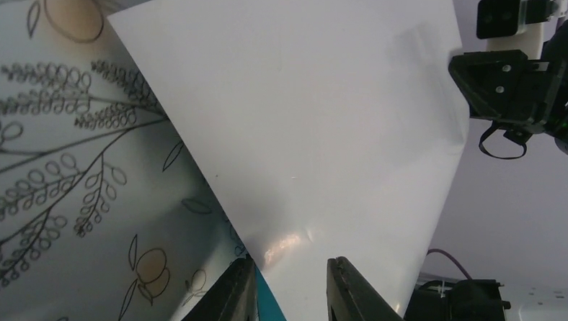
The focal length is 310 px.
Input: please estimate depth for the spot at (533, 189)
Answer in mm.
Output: It's about 644 millimeters away.
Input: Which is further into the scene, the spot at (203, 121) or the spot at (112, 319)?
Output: It's the spot at (203, 121).
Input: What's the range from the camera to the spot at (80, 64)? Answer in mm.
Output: The camera is 64 millimeters from the spot at (80, 64).
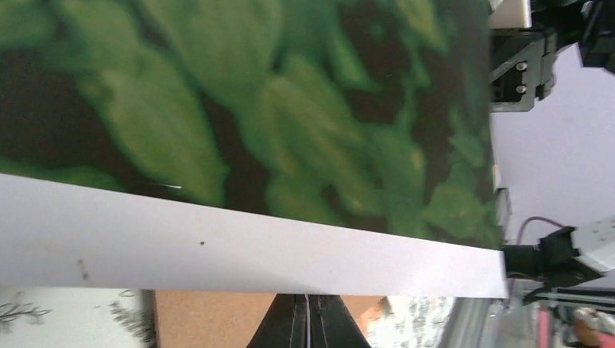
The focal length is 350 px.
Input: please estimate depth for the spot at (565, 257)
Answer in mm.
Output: It's about 577 millimeters away.
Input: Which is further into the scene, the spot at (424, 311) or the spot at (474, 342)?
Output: It's the spot at (474, 342).
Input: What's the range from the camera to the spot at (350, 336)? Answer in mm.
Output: The camera is 61 millimeters from the spot at (350, 336).
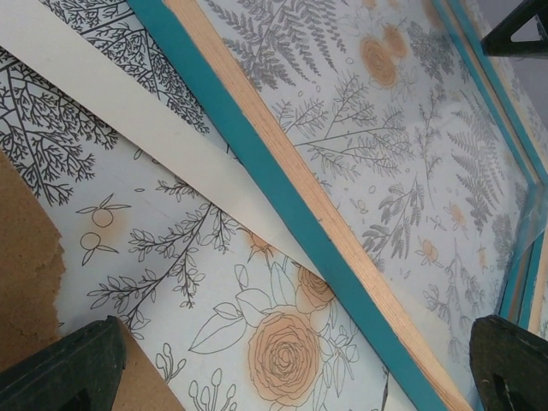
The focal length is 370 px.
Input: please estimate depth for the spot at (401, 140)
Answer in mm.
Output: It's about 260 millimeters away.
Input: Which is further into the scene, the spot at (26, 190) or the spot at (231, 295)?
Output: It's the spot at (231, 295).
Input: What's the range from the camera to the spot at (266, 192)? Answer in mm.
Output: The camera is 171 millimeters from the spot at (266, 192).
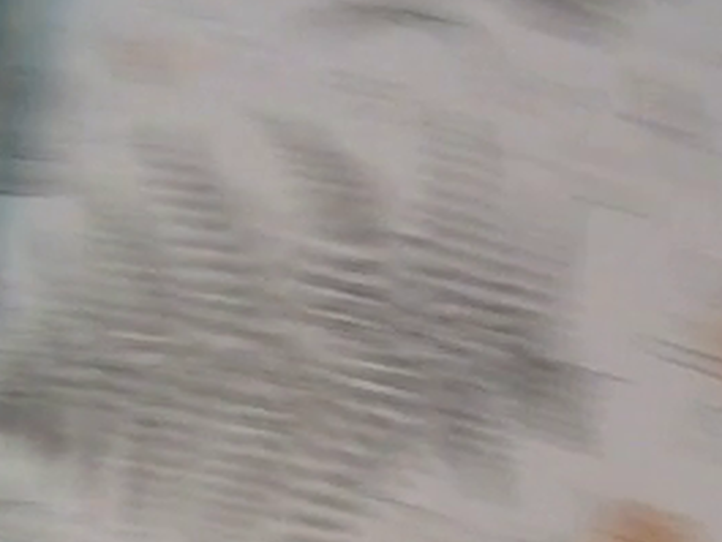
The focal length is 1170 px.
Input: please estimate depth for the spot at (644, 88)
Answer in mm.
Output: It's about 225 millimeters away.
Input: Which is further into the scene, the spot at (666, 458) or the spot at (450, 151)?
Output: It's the spot at (450, 151).
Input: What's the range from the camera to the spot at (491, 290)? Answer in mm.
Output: The camera is 235 millimeters from the spot at (491, 290).
